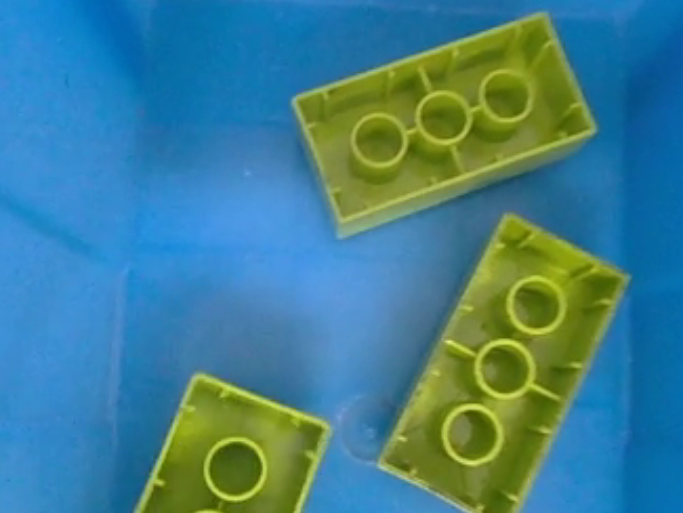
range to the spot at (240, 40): 0.21 m.
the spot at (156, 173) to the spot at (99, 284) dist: 0.04 m.
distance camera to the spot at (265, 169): 0.21 m.
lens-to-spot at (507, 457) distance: 0.19 m.
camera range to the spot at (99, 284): 0.19 m.
